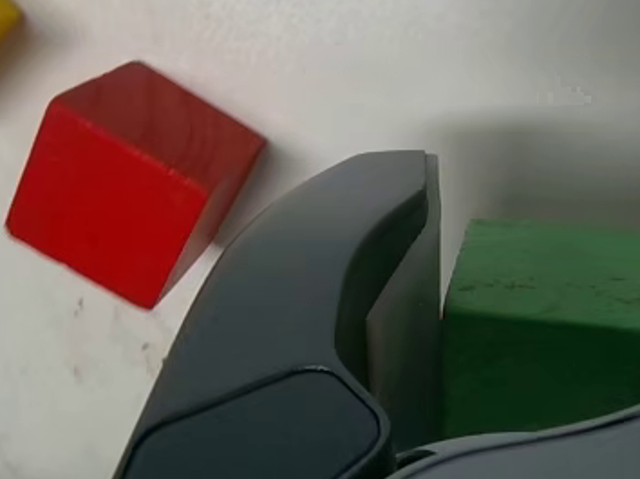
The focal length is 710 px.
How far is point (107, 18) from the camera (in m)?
0.18
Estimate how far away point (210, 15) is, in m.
0.18
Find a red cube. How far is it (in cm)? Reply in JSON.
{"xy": [138, 167], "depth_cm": 16.2}
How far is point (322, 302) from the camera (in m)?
0.09
